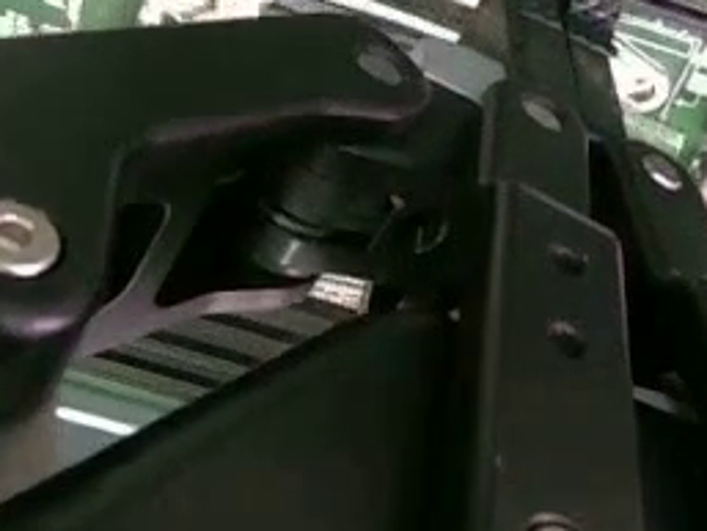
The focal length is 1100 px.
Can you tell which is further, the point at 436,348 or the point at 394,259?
the point at 394,259

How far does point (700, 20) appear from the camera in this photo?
176 mm

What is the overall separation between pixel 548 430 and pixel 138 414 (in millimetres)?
200

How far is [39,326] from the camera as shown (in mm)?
71

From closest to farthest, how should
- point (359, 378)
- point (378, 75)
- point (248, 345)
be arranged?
1. point (359, 378)
2. point (378, 75)
3. point (248, 345)

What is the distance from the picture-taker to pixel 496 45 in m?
0.14

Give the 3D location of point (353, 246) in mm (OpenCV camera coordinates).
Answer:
(0, -2, 111)

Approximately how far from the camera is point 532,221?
93 millimetres

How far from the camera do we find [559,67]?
0.13 m

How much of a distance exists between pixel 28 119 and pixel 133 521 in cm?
3.3

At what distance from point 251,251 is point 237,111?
18 mm

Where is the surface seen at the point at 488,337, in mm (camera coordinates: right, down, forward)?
(10, 5, 79)

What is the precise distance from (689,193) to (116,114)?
0.211 ft

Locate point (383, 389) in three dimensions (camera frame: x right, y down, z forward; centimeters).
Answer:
(0.2, 0.9, 8.1)

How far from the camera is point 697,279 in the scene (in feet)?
0.33

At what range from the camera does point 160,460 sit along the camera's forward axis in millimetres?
69

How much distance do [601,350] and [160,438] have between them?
0.03m

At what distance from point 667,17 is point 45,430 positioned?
0.13 metres

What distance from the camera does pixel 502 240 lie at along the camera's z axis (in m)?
0.09

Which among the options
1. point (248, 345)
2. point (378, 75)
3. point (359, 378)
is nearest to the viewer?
point (359, 378)

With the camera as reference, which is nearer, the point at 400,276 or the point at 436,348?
the point at 436,348

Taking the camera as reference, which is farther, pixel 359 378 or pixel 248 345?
pixel 248 345

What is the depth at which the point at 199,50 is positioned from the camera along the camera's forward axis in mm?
99
